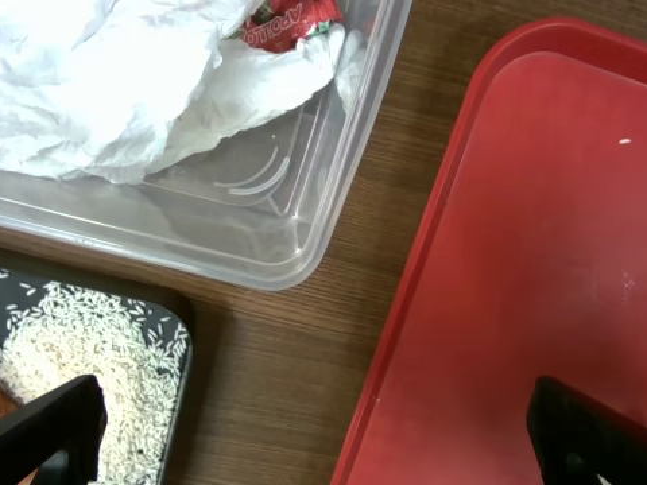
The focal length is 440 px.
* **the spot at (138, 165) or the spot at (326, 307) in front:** the spot at (138, 165)
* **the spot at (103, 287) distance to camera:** 26 cm
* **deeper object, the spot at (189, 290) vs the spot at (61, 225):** the spot at (189, 290)
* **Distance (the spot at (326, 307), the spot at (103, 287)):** 13 cm
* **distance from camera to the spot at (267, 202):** 25 cm
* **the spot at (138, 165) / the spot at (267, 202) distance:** 7 cm
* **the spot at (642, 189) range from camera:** 26 cm
